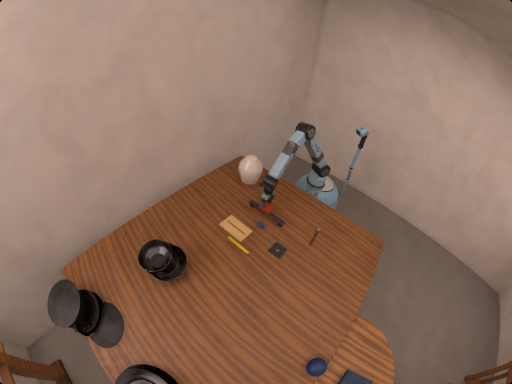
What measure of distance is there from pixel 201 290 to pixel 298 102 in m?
2.855

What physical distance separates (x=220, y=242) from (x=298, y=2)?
9.056ft

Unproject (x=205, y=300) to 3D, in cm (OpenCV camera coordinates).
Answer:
(-29.4, 63.2, 97.0)

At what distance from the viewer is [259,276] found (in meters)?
1.122

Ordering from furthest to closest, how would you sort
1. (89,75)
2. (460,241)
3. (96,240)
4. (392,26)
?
(460,241) → (392,26) → (96,240) → (89,75)

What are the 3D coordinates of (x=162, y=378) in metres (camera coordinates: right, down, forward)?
(-0.459, 0.915, 0.539)

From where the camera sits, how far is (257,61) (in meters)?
1.677

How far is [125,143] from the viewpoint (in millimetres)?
1135

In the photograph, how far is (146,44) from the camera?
84.2cm

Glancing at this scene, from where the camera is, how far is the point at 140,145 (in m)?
1.248

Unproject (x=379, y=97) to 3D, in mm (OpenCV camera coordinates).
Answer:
(1762, -1348, 2113)

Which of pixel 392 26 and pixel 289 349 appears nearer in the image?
pixel 289 349

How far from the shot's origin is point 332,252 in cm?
128.4

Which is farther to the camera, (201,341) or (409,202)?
(409,202)

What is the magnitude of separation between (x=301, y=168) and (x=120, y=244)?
9.863 feet

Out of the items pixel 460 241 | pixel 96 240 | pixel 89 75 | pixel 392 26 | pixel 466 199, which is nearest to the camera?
pixel 89 75

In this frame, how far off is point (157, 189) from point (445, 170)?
3706 mm

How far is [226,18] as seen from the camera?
1.118 metres

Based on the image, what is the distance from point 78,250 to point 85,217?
35.6cm

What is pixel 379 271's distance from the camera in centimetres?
195.3

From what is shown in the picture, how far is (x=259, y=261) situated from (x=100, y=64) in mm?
1622

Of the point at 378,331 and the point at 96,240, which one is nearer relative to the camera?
the point at 378,331

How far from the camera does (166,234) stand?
1.268m
